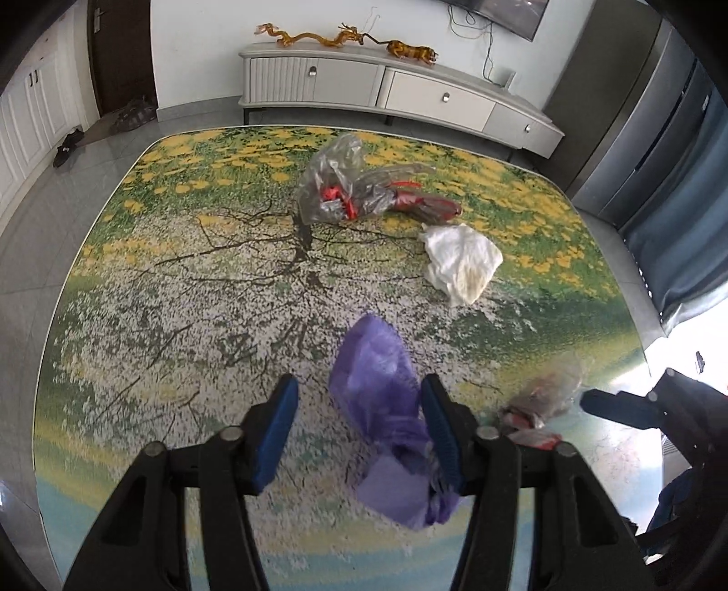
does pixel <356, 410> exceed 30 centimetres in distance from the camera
No

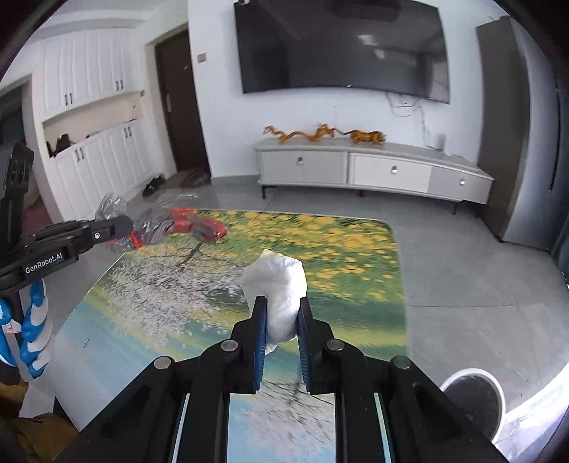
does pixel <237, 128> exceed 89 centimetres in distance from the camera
Yes

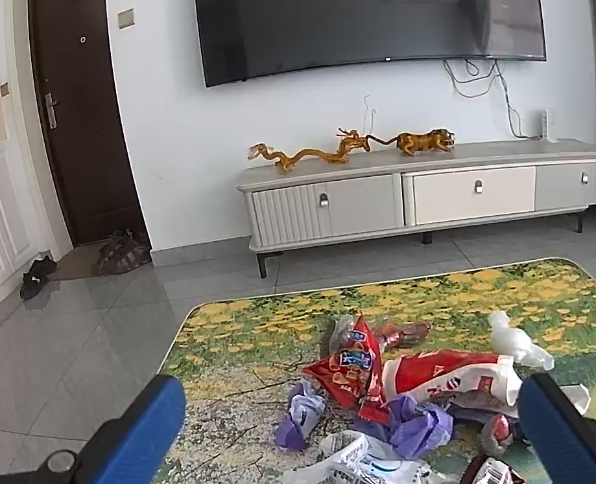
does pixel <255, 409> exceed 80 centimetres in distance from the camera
No

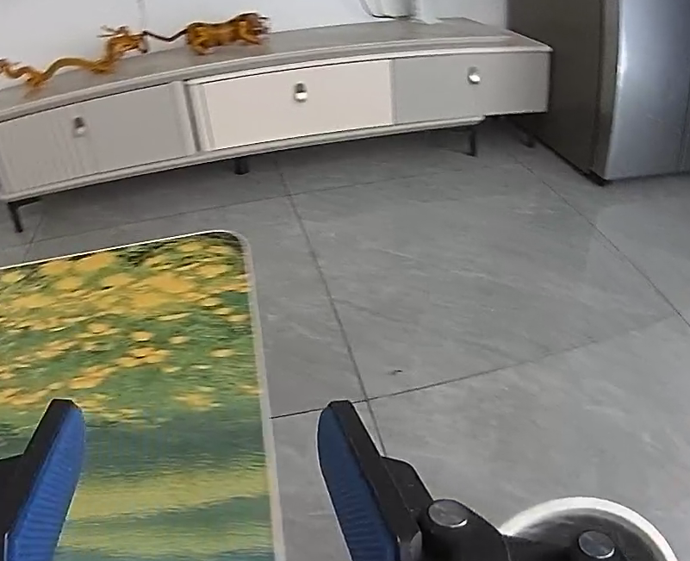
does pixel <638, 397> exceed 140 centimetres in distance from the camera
No

